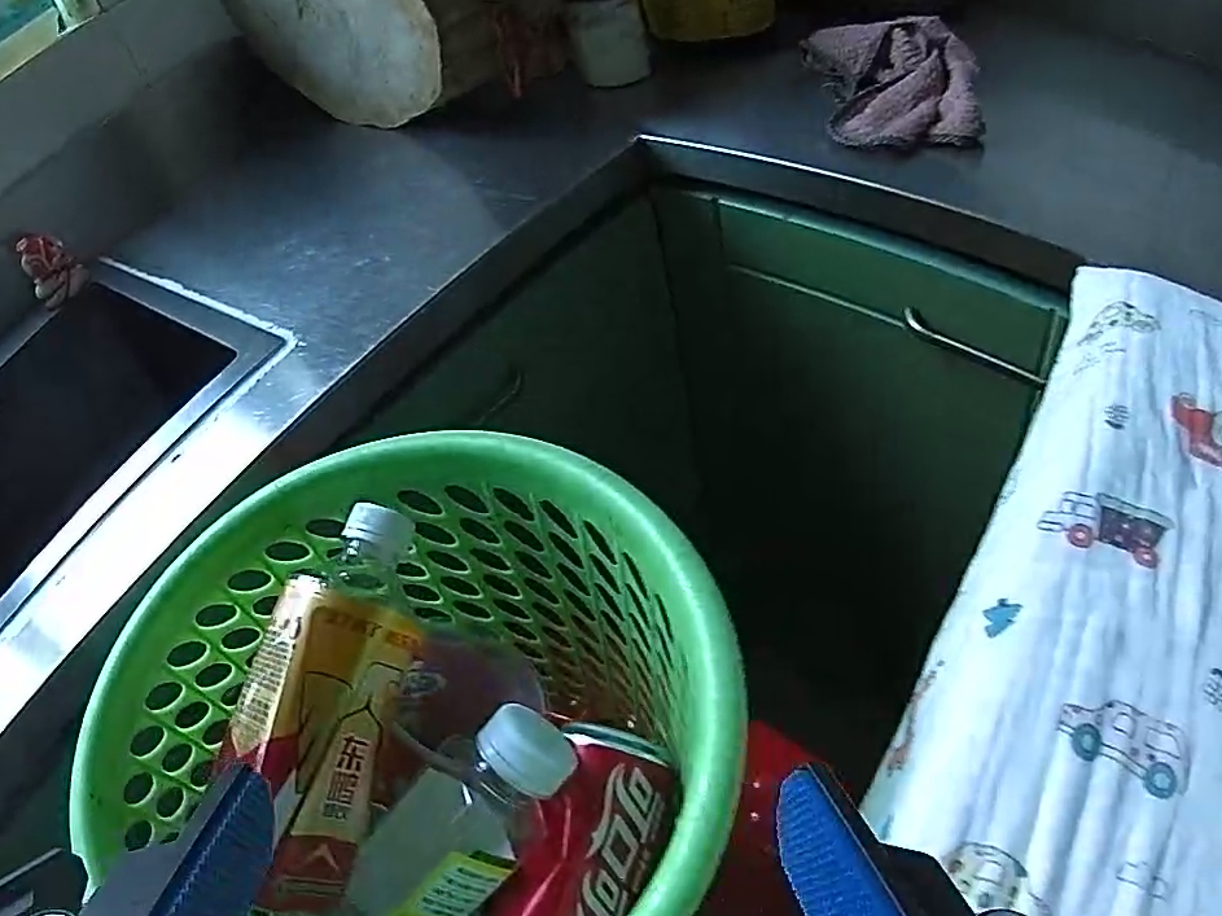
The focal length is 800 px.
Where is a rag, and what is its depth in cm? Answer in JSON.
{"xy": [899, 78], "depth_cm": 44.4}
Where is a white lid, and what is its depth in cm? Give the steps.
Pixel: (518, 739)
Endpoints: (489, 719), (564, 782)
Apparent span = √((564 - 489)² + (782 - 719)²) = 98 px
Actual span ≈ 4.0 cm
Distance = focal length · actual span / apparent span = 800 · 4.0 / 98 = 32.7 cm
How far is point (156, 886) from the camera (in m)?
0.08
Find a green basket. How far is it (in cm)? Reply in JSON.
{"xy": [533, 546], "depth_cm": 36.5}
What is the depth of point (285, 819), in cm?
30.1
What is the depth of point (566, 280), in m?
0.55
